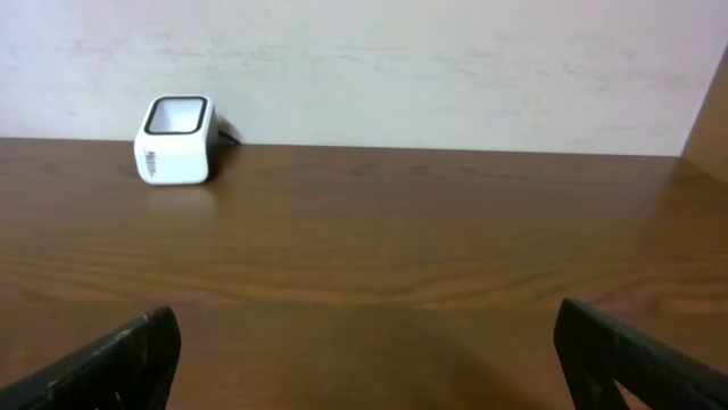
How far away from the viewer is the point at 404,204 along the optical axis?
461 millimetres

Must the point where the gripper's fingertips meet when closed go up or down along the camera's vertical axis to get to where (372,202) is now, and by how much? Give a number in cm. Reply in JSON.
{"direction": "up", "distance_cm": 3.6}

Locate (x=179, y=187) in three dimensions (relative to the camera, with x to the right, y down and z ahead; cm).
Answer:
(-23.9, -2.1, 48.5)

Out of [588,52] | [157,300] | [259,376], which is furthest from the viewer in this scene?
[588,52]

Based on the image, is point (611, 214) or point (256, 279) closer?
point (256, 279)

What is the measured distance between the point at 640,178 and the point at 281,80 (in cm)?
55.8

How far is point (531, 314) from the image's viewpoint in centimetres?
31.2

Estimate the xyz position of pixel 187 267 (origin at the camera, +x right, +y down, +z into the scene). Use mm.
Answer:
(-167, 61, 353)

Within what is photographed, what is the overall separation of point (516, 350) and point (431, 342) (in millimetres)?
65

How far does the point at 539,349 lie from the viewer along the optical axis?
283 mm

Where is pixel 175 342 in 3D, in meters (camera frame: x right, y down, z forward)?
(-0.047, 0.035, 0.093)

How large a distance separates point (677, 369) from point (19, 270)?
0.470 meters

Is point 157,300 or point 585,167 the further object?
point 585,167

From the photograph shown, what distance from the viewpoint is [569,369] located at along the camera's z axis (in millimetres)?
89

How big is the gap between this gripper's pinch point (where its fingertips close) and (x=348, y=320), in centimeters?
21.7

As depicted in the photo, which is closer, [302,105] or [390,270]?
[390,270]

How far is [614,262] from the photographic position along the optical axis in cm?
37.3

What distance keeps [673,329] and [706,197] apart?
314 mm

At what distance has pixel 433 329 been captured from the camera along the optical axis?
296 millimetres

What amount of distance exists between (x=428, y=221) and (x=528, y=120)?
292 millimetres

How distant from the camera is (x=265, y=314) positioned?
305 mm

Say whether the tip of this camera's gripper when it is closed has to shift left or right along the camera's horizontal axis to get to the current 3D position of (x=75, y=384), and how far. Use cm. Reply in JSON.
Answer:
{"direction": "left", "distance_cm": 4.9}

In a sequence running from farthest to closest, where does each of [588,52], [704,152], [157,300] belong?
[704,152], [588,52], [157,300]

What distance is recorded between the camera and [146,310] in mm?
306

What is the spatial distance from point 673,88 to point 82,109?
3.039ft

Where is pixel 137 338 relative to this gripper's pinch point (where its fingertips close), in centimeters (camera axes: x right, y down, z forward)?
(-4.8, -0.6, -1.6)

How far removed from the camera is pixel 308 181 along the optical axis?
0.505 m
